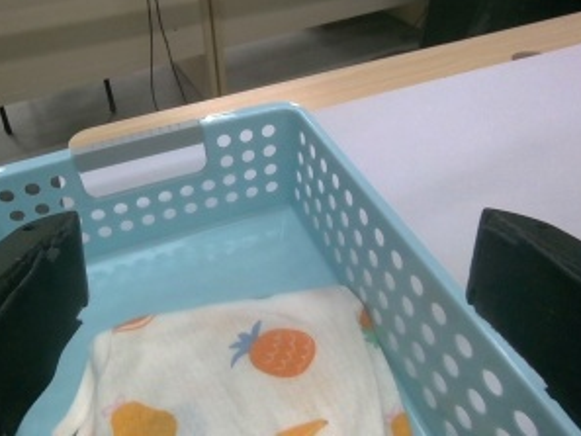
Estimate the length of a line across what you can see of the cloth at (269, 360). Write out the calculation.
Physical size ≈ 15.0 cm
Edge pixels: (90, 360), (384, 360)
Apparent size = 384 - 90 = 294 px
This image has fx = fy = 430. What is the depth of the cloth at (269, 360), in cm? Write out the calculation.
Distance = focal length * physical size / apparent size = 430 * 15.0 / 294 = 21.9 cm
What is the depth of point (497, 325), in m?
0.085
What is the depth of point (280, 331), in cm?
22.9
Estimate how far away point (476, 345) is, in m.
0.156
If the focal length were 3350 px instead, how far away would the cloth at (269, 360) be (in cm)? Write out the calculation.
Distance = focal length * physical size / apparent size = 3350 * 15.0 / 294 = 170.9 cm
